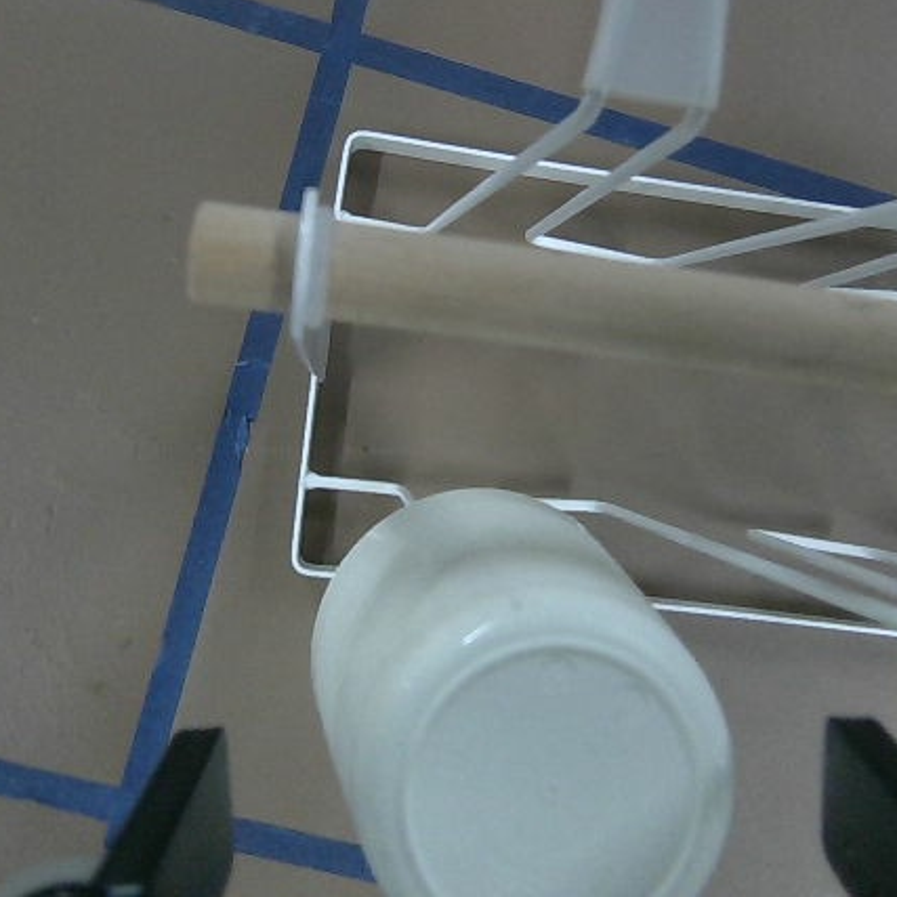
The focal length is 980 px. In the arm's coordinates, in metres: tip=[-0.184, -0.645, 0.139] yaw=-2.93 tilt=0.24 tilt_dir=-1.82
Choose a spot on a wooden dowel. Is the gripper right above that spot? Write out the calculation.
Wooden dowel: pixel (446, 286)
Going straight down, the gripper lands at: (519, 744)
Gap right in the picture ~ -0.015 m
Gap up in the picture ~ 0.068 m
Picture right, in the arm's axes = (cos(yaw), sin(yaw)) = (cos(-2.93), sin(-2.93)) = (-0.978, -0.210)
Picture up, in the arm's axes = (-sin(yaw), cos(yaw)) = (0.210, -0.978)
Move = gap right * picture right + gap up * picture up = -0.015 * (-0.978, -0.210) + 0.068 * (0.210, -0.978) = (0.029, -0.063) m
Target = tip + move = (-0.184, -0.645) + (0.029, -0.063) = (-0.155, -0.708) m
Length of the move = sqrt(0.029**2 + (-0.063)**2) = 0.069 m
Lined up (within 0.02 m)? 0.069 >= 0.02, so no
